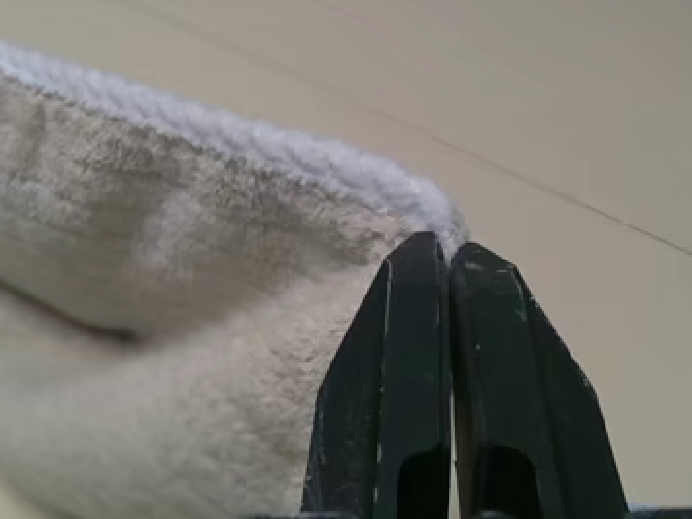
Query: What's the range from the camera to point [362, 100]?
Result: approximately 0.554 metres
Query: What's the range from the camera to point [317, 24]?
Result: approximately 0.645 metres
Query: What's the range from the camera to point [455, 381]?
Result: approximately 0.095 metres
